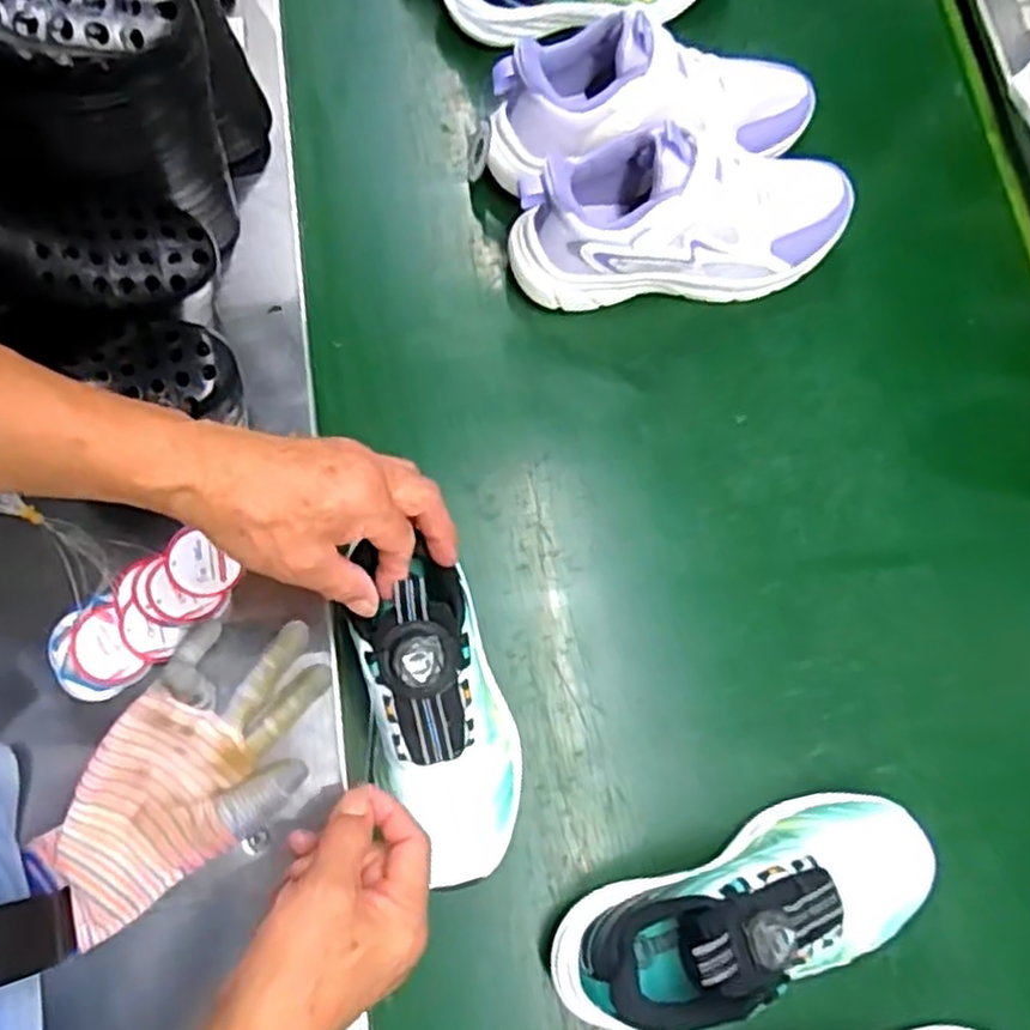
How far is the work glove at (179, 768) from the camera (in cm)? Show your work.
Edge pixels: (35, 881), (328, 665)
Actual size parallel to the image plane ≈ 21.7 cm
Apparent size = √((328 − 35)² + (881 − 665)²) = 364 px
Focal length ≈ 840 px
Distance = focal length × actual size / apparent size = 840 × 21.7 / 364 = 50.1 cm
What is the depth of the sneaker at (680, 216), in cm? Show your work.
Edge pixels: (511, 226), (855, 205)
Actual size parallel to the image plane ≈ 24.6 cm
Apparent size = √((855 − 511)² + (226 − 205)²) = 345 px
Distance = focal length × actual size / apparent size = 840 × 24.6 / 345 = 59.9 cm
